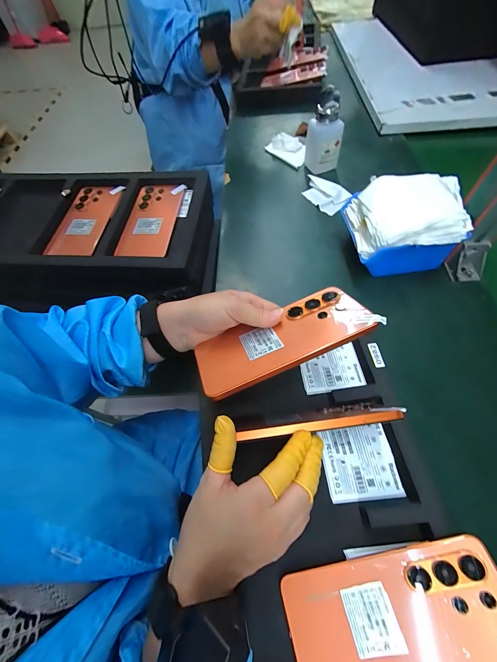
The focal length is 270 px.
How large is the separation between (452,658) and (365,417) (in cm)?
17.5

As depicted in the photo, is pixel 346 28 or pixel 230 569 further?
pixel 346 28

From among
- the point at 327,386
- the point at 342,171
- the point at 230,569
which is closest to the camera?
the point at 230,569

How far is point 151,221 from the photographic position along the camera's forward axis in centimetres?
41.3

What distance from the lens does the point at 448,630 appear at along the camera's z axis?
0.199 m

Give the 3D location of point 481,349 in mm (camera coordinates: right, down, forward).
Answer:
(313, 27, 371)

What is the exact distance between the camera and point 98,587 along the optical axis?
17.9 centimetres

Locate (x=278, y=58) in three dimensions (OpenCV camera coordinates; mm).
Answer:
(87, -810, 818)

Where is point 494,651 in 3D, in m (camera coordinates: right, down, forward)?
(0.174, 0.228, 0.190)

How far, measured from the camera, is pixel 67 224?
0.423m

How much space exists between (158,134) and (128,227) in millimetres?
742

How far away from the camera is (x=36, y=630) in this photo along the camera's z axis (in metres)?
0.145

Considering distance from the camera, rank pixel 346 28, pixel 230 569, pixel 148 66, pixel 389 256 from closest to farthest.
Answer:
1. pixel 230 569
2. pixel 389 256
3. pixel 148 66
4. pixel 346 28

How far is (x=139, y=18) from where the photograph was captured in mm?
719

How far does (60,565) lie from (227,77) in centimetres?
112.4

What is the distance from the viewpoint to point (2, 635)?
135 mm

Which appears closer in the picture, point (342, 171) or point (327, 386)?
point (327, 386)

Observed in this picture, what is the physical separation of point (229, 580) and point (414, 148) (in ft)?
2.683

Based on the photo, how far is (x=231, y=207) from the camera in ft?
1.730

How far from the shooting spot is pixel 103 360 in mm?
285

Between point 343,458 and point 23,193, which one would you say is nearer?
point 343,458

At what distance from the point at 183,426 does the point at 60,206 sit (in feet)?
1.435

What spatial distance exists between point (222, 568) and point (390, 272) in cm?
40.8
